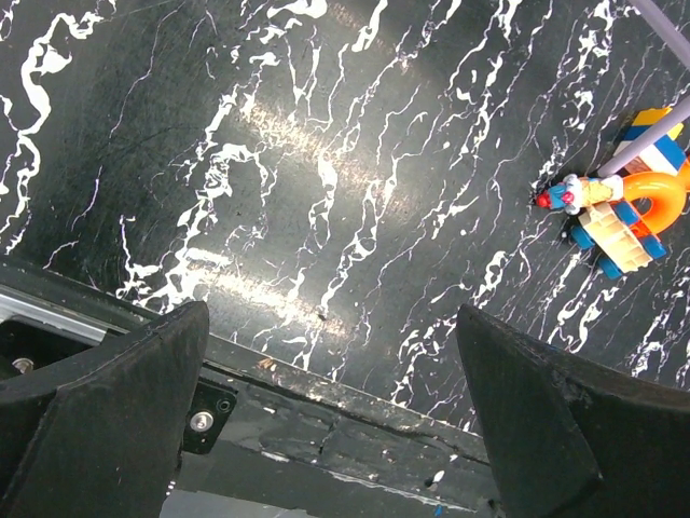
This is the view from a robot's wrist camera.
The depth at point (505,352) is 0.11 m.
The photo places point (265,272) at a depth of 0.38 m.
Between point (224,352) and point (446,371), the one that comes first in depth is point (224,352).
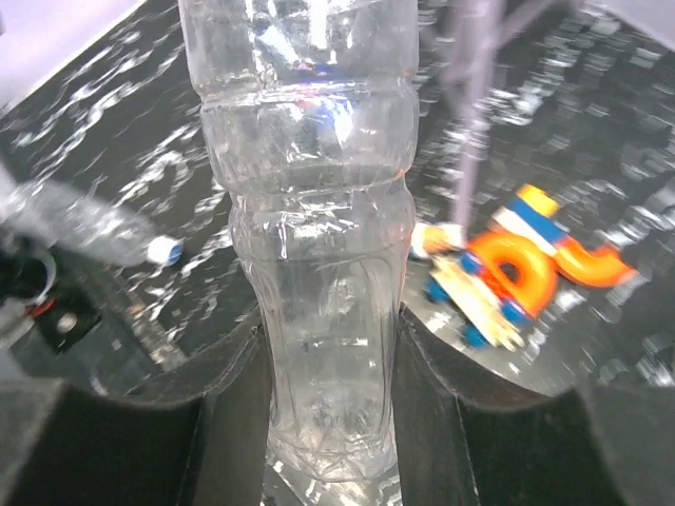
The depth at point (197,171) is 0.54 m.
The photo places point (442,351) at a depth of 0.10 m.
Between point (533,21) and point (632,227), the one that comes first in depth is point (632,227).
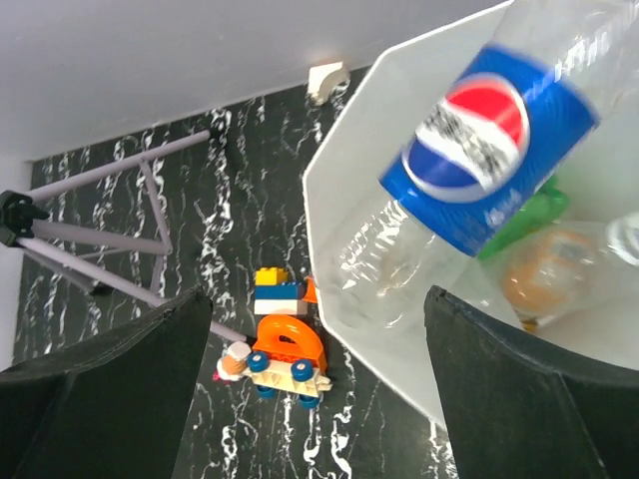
The depth at point (95,241) is 0.49 m.
The photo places point (37,51) at a depth of 0.52 m.
Between point (581,164) and point (311,436), the one that comes first in depth is point (581,164).
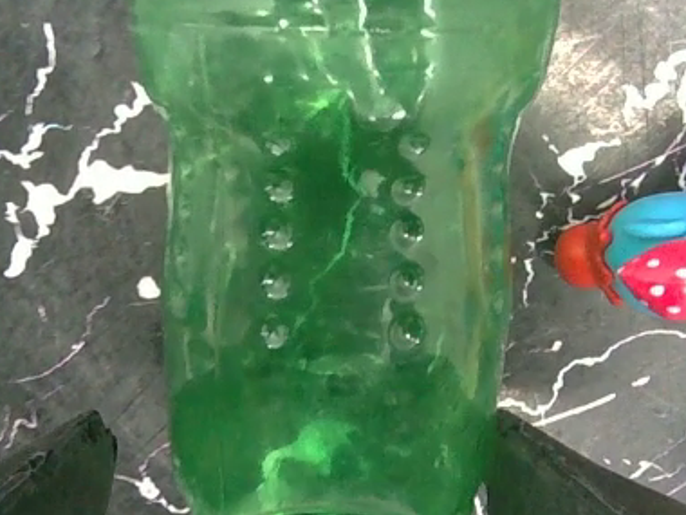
The depth at point (389,463) is 0.11 m.
The photo places point (609,208) at a depth of 0.15 m.
Between point (437,201) and point (627,221), the one that comes first in depth is point (437,201).
